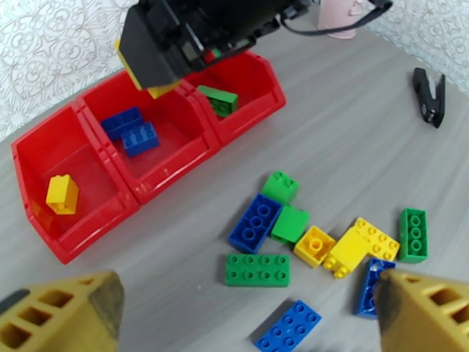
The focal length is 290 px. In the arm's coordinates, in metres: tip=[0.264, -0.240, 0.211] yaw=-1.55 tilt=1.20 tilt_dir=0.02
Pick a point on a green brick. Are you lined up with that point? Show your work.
Green brick: at (245, 270)
Where the gripper would land if it went straight down: (243, 338)
Error right in the image ≈ 0.002 m
Error up in the image ≈ 0.069 m
Image right, in the arm's axes = (cos(yaw), sin(yaw)) = (cos(-1.55), sin(-1.55)) = (0.021, -1.000)
Image up, in the arm's axes = (-sin(yaw), cos(yaw)) = (1.000, 0.021)
Move = error right × image right + error up × image up = 0.002 × (0.021, -1.000) + 0.069 × (1.000, 0.021) = (0.069, -0.001) m
Goal = tip + move = (0.264, -0.240) + (0.069, -0.001) = (0.333, -0.241) m
Distance to move = √(0.069² + (-0.001)²) = 0.069 m
Lined up (within 0.02 m)? 0.069 ≥ 0.02, so no
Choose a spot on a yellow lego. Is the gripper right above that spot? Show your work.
Yellow lego: at (62, 194)
Where the gripper would land if it went straight down: (243, 338)
Error right in the image ≈ -0.224 m
Error up in the image ≈ 0.141 m
Image right, in the arm's axes = (cos(yaw), sin(yaw)) = (cos(-1.55), sin(-1.55)) = (0.021, -1.000)
Image up, in the arm's axes = (-sin(yaw), cos(yaw)) = (1.000, 0.021)
Move = error right × image right + error up × image up = -0.224 × (0.021, -1.000) + 0.141 × (1.000, 0.021) = (0.136, 0.227) m
Goal = tip + move = (0.264, -0.240) + (0.136, 0.227) = (0.400, -0.013) m
Distance to move = √(0.136² + 0.227²) = 0.265 m
Lined up (within 0.02 m)? 0.265 ≥ 0.02, so no
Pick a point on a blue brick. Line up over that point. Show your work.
Blue brick: at (300, 320)
Where the gripper would land if it went straight down: (243, 338)
Error right in the image ≈ 0.053 m
Error up in the image ≈ 0.014 m
Image right, in the arm's axes = (cos(yaw), sin(yaw)) = (cos(-1.55), sin(-1.55)) = (0.021, -1.000)
Image up, in the arm's axes = (-sin(yaw), cos(yaw)) = (1.000, 0.021)
Move = error right × image right + error up × image up = 0.053 × (0.021, -1.000) + 0.014 × (1.000, 0.021) = (0.015, -0.053) m
Goal = tip + move = (0.264, -0.240) + (0.015, -0.053) = (0.279, -0.293) m
Distance to move = √(0.015² + (-0.053)²) = 0.055 m
Lined up already (within 0.02 m)? 0.055 ≥ 0.02, so no
